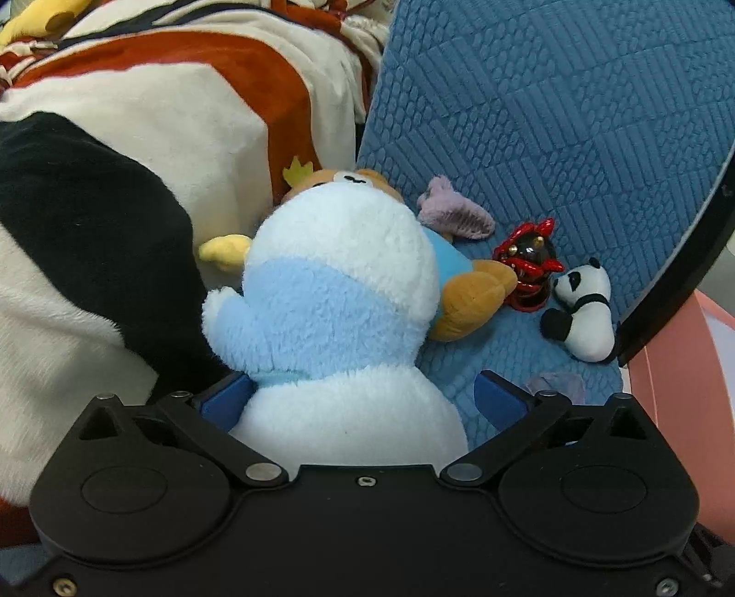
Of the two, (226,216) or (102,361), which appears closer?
(102,361)

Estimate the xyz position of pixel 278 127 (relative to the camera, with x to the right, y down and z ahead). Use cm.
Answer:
(-7.6, -13.7, 26.6)

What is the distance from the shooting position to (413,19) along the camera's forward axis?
0.23m

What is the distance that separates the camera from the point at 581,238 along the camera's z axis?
32.0cm

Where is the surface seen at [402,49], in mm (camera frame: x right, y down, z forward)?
(31, -214, 254)

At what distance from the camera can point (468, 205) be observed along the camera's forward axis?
0.32 metres

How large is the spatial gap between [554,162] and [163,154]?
1.063ft

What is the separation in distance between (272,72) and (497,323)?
0.32 metres

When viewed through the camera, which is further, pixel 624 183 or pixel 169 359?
pixel 624 183

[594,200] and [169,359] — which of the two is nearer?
[169,359]

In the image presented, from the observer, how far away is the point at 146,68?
197 mm

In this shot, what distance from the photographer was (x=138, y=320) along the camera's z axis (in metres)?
0.14

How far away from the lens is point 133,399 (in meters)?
0.15

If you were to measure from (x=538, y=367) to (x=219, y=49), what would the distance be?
1.401 feet

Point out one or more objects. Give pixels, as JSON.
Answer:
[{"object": "plush penguin", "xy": [336, 321]}]

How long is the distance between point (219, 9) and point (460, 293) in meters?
0.44

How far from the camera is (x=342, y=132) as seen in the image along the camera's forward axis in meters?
0.36

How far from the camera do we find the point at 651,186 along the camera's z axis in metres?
0.24
